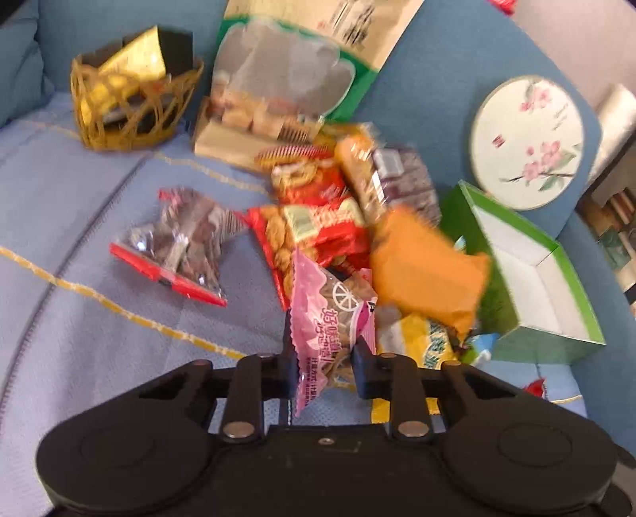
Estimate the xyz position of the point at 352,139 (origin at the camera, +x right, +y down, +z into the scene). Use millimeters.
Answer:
(24, -123, 255)

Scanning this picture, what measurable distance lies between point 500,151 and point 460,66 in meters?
0.124

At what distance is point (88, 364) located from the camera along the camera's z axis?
0.369 ft

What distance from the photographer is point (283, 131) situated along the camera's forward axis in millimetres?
252

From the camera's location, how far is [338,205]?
215 mm

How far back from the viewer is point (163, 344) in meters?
0.144

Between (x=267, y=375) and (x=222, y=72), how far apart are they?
0.865 feet

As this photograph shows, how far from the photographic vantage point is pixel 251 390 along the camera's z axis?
0.254 ft

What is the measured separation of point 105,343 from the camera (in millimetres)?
125

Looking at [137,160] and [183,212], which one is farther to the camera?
[137,160]

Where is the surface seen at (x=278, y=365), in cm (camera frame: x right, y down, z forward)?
(-1.7, 3.4, 10.3)

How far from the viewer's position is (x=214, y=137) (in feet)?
0.804

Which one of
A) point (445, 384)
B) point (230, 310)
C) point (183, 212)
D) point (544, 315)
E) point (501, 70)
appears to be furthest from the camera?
point (544, 315)

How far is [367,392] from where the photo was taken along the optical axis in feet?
0.327

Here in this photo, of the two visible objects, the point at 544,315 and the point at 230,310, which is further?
the point at 544,315

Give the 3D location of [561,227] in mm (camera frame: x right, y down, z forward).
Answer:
(433, -83, 413)

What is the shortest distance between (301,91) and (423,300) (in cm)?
21.3

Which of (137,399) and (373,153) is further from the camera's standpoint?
(373,153)

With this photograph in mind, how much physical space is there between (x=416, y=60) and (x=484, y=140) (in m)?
0.132

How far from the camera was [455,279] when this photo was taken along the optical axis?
0.569 feet

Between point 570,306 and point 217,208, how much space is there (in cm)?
52.6

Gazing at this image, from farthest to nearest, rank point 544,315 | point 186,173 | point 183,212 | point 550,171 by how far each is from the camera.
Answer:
point 544,315, point 550,171, point 186,173, point 183,212

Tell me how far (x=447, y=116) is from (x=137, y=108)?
0.341 m
